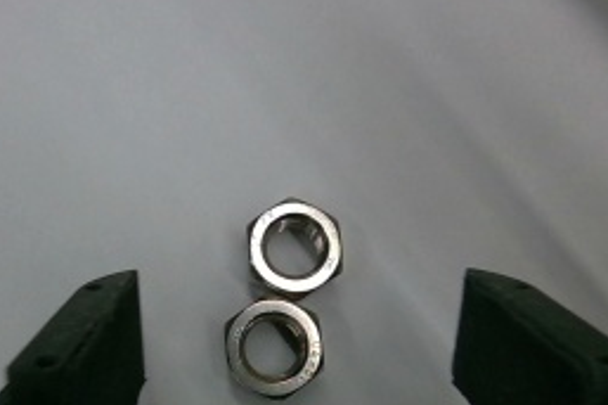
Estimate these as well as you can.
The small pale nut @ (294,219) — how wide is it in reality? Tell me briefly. The small pale nut @ (294,219) is roughly 0.022 meters across.
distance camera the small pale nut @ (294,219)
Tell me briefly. The small pale nut @ (294,219) has a depth from the camera of 0.122 meters.
